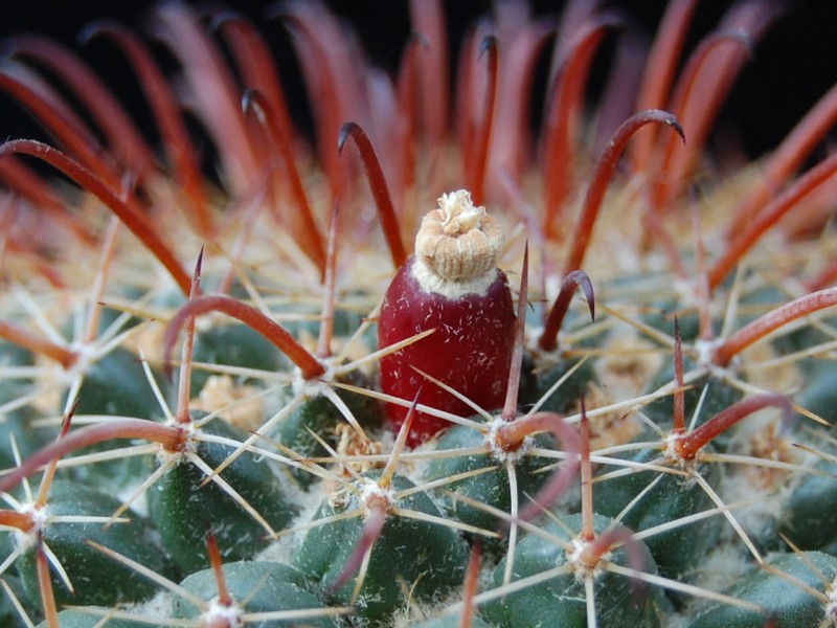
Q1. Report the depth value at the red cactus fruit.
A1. The depth is 95 millimetres.

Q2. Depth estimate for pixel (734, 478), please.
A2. Its depth is about 107 millimetres.

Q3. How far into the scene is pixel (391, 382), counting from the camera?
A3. Roughly 100 millimetres.

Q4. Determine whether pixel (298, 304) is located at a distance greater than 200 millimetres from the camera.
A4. Nope.

